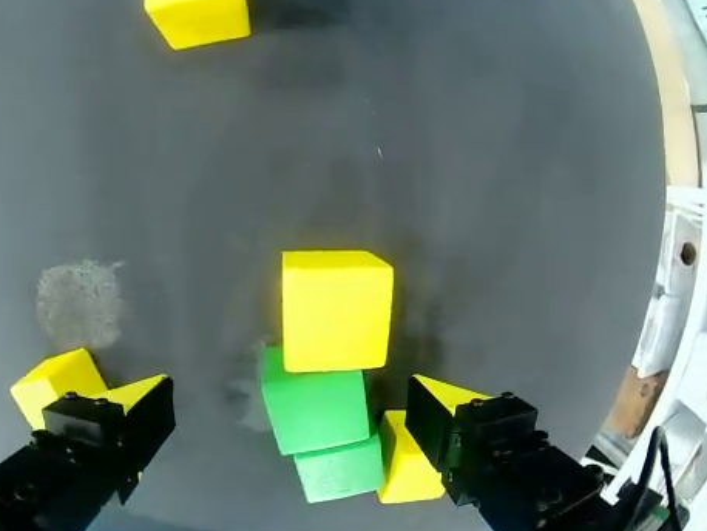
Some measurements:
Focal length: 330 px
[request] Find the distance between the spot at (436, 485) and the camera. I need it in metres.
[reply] 0.100
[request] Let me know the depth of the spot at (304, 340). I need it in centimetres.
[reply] 8.1
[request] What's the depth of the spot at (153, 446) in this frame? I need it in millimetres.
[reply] 70
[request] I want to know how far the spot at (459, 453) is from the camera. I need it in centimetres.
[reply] 7.0
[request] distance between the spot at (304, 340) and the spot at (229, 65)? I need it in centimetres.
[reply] 9.1
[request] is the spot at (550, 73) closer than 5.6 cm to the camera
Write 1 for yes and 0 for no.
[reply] 0
